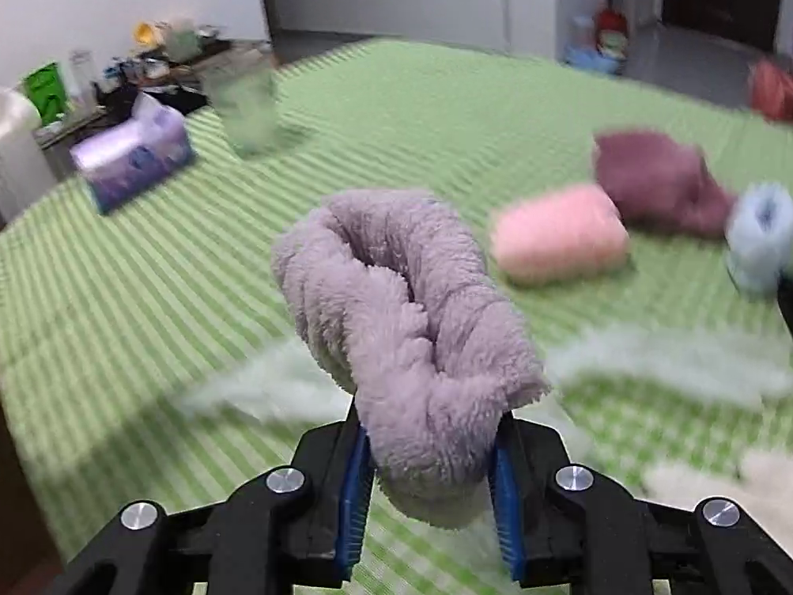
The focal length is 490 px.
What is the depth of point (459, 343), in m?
0.104
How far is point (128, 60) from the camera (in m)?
1.938
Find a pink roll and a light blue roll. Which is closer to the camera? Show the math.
Pink roll: pixel (556, 234), depth ≈ 31.9 cm
Light blue roll: pixel (761, 234), depth ≈ 28.6 cm
Comparison: 28.6 < 31.9
Answer: light blue roll
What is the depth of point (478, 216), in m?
0.402
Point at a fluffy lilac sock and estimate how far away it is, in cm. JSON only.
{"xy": [411, 315], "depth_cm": 10.8}
